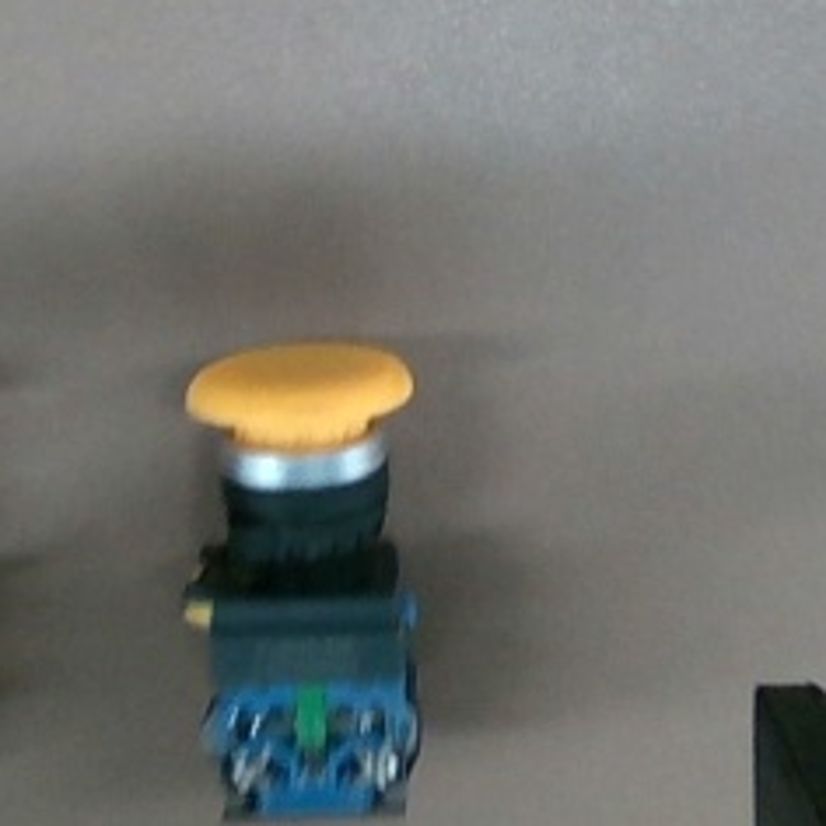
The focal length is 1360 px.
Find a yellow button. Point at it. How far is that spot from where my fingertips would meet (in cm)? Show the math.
Where the fingertips would meet: at (357, 715), depth ≈ 16.4 cm
Yellow button: at (285, 400), depth ≈ 23.3 cm
Forward = object depth - fingertip depth = 23.3 - 16.4 = 6.9 cm
Right of the fingertips ≈ -1.7 cm
Down from the fingertips ≈ -2.9 cm
Distance = √(forward² + right² + down²) = √(6.9² + (-1.7)² + (-2.9)²) = 7.7 cm
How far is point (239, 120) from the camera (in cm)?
25.5
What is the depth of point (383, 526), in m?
0.263
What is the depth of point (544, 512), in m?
0.263
